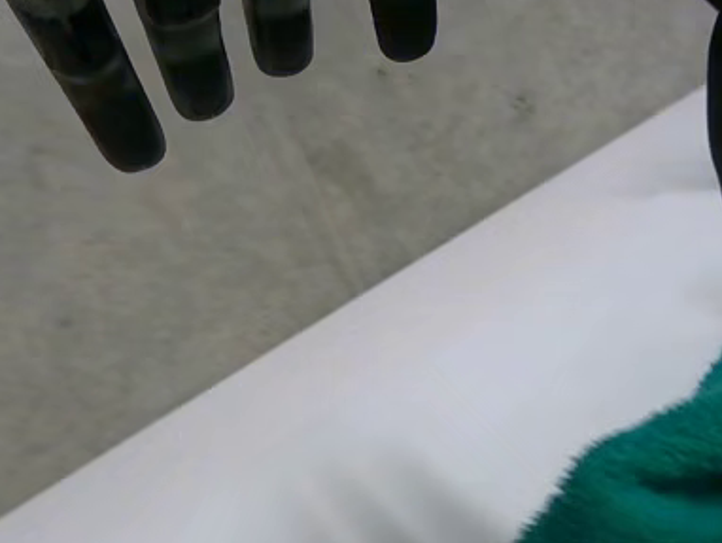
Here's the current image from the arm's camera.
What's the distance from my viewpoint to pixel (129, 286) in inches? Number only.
22.6
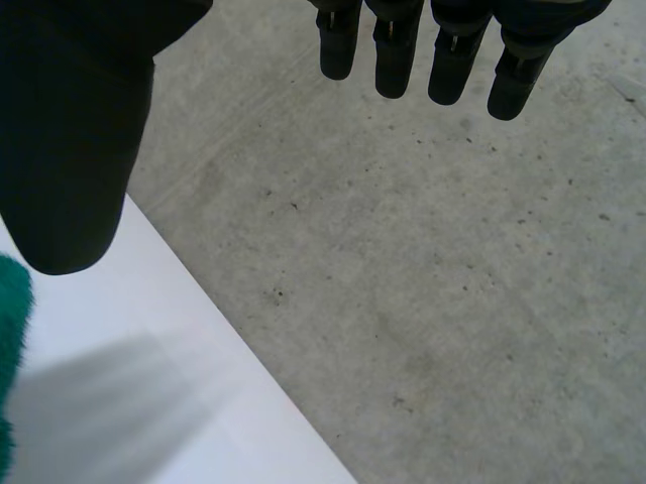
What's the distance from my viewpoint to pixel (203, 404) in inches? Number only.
13.6
